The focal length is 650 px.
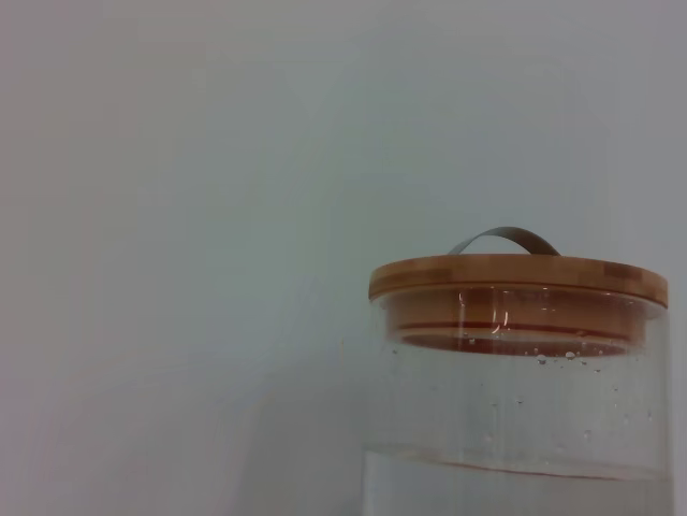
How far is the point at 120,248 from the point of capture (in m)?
0.388

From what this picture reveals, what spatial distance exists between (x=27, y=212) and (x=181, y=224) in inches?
3.45

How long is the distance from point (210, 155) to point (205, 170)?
0.034ft

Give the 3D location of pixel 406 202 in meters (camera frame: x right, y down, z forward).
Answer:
(0.045, -0.038, 0.421)

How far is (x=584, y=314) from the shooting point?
279mm

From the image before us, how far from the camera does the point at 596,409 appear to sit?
27.7 cm

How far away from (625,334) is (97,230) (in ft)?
0.950

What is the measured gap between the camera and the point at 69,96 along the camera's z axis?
0.403 metres

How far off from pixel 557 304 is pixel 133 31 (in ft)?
1.021

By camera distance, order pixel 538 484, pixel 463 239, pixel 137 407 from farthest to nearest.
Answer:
pixel 463 239 > pixel 137 407 > pixel 538 484

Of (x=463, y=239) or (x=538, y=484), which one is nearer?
(x=538, y=484)

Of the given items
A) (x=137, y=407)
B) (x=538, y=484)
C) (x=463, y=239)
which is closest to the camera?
(x=538, y=484)

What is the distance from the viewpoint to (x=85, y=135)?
399mm

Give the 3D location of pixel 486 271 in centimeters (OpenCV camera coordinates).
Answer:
(6.4, 0.4, 27.8)

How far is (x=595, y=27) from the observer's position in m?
0.469

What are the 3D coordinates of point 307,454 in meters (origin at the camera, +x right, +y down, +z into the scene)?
(-0.016, 0.112, 0.380)

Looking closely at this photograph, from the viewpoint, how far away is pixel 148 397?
1.223ft

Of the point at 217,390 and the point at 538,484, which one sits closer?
the point at 538,484

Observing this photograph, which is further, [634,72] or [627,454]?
[634,72]

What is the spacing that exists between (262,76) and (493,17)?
0.552 ft

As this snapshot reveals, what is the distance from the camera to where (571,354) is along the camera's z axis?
0.281m

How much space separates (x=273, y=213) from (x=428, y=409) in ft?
0.556

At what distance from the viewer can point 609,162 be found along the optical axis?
0.448m
